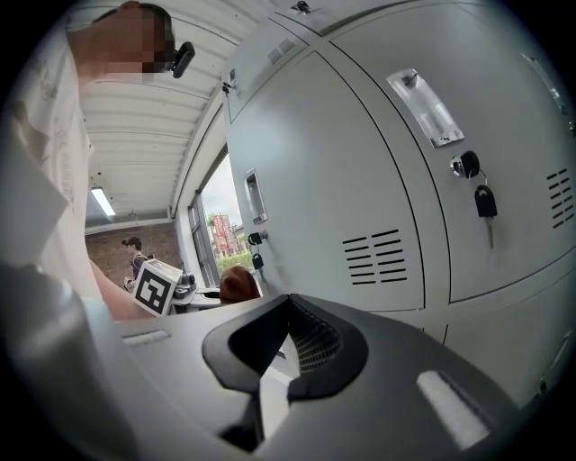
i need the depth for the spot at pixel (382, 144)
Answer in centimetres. 11.4 cm.
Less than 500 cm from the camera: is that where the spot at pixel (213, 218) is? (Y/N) Y.
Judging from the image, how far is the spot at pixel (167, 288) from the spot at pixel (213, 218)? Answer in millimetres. 2594 mm.
